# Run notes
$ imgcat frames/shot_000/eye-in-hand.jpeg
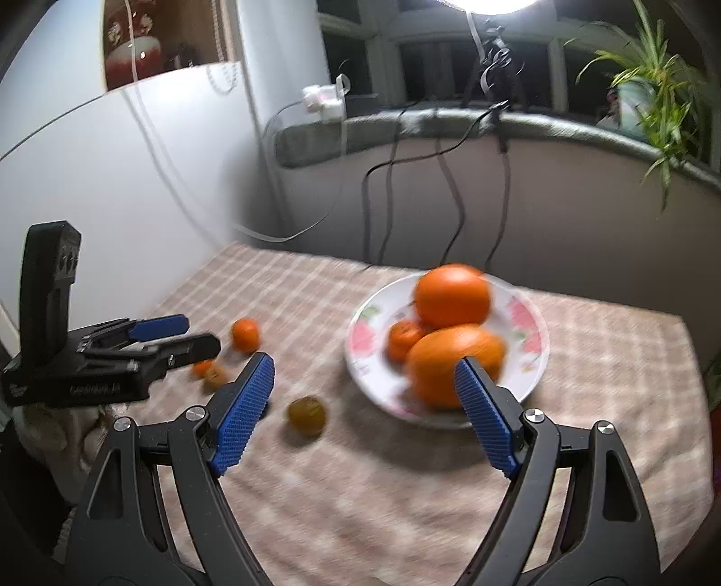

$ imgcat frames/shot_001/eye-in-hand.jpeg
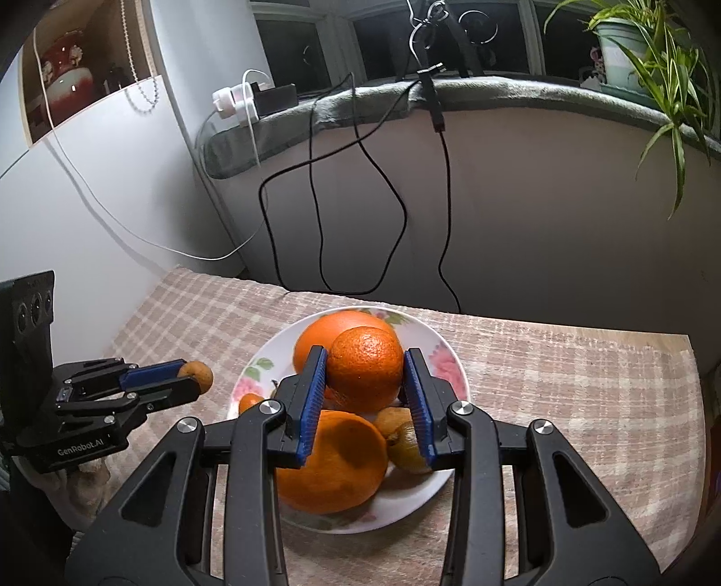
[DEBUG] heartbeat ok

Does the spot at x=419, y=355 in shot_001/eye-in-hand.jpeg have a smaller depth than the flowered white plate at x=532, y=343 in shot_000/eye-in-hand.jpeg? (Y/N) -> Y
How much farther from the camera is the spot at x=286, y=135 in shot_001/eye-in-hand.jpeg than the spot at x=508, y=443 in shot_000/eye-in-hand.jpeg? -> 27.9 centimeters
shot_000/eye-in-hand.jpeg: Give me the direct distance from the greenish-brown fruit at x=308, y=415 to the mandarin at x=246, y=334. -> About 12.6 centimeters
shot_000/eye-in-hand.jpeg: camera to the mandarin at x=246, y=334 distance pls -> About 27.8 centimeters
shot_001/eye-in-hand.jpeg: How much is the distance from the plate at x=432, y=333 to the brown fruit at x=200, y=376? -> About 16.8 centimeters
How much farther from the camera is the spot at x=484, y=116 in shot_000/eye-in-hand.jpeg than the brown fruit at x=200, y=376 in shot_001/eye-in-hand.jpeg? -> 16.1 centimeters
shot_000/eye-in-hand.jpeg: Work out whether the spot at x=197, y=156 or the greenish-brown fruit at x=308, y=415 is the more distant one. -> The spot at x=197, y=156
